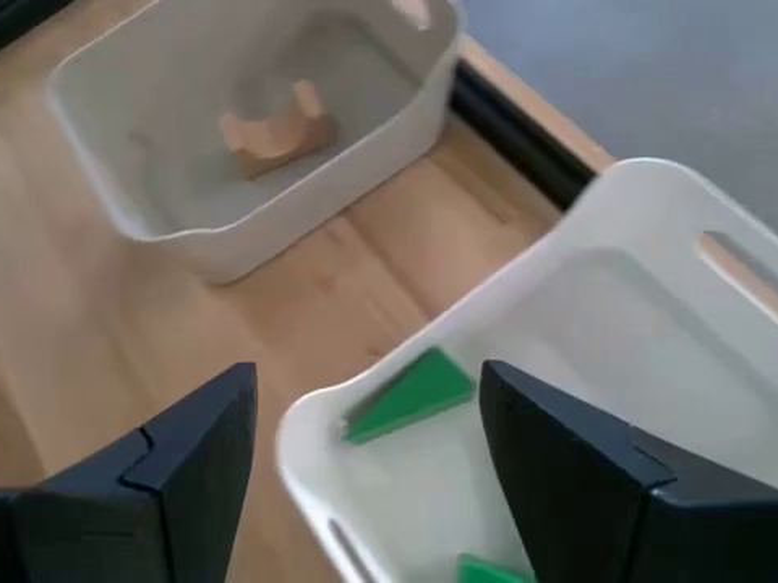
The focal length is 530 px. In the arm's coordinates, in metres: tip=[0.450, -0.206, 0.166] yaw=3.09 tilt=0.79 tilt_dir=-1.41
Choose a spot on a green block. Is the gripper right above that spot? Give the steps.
Green block: pixel (409, 397)
Where the gripper would land: (414, 461)
Error right in the image ≈ 0.001 m
Error up in the image ≈ 0.026 m
Image right, in the arm's axes = (cos(yaw), sin(yaw)) = (cos(3.09), sin(3.09)) = (-0.999, 0.052)
Image up, in the arm's axes = (-sin(yaw), cos(yaw)) = (-0.052, -0.999)
Move = error right · image right + error up · image up = 0.001 · (-0.999, 0.052) + 0.026 · (-0.052, -0.999) = (-0.002, -0.026) m
New position = tip + move = (0.450, -0.206) + (-0.002, -0.026) = (0.448, -0.232) m
Distance to move = √((-0.002)² + (-0.026)²) = 0.026 m
Lined up (within 0.02 m)? 0.026 ≥ 0.02, so no
